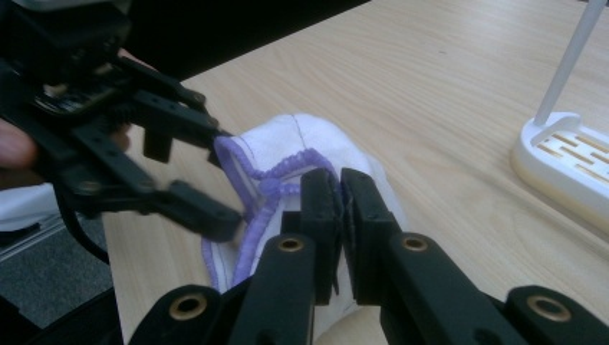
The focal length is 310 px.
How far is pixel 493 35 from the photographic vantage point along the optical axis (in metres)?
0.37

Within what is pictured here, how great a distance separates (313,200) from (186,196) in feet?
0.30

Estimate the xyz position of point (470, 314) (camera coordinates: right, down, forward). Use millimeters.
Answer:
(26, 22, 49)

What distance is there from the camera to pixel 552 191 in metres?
0.21

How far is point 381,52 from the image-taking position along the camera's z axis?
1.235ft

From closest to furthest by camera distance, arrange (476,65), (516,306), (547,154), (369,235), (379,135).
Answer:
1. (516,306)
2. (369,235)
3. (547,154)
4. (379,135)
5. (476,65)

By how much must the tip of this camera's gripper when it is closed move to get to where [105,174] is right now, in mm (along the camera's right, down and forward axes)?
(-102, -5, 34)

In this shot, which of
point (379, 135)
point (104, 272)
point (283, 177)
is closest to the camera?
point (283, 177)

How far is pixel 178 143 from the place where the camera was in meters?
0.32

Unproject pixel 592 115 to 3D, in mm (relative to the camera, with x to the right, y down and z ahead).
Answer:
(243, -48, 262)

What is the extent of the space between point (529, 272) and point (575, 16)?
361 mm

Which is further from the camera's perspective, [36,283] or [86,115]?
[36,283]

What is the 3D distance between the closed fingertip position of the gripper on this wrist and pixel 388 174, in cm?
15.1

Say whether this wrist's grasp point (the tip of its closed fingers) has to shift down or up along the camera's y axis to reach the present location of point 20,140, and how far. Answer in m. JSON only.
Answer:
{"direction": "up", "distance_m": 0.021}

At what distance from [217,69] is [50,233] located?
124.7 centimetres

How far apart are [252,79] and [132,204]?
264 mm

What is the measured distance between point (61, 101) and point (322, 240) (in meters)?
0.15

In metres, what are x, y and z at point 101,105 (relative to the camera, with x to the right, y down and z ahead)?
(-0.105, -0.035, 0.161)

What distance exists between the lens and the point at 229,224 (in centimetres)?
15.9

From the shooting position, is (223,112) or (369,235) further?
(223,112)

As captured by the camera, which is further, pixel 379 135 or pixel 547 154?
pixel 379 135

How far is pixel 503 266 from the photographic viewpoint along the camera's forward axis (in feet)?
0.62

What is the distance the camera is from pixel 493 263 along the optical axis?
0.630 feet

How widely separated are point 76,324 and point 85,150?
0.33 metres

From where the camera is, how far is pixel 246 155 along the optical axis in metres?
0.15

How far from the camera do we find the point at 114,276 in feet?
0.74

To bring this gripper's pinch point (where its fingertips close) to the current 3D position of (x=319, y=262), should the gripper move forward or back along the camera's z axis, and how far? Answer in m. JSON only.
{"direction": "back", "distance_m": 0.036}
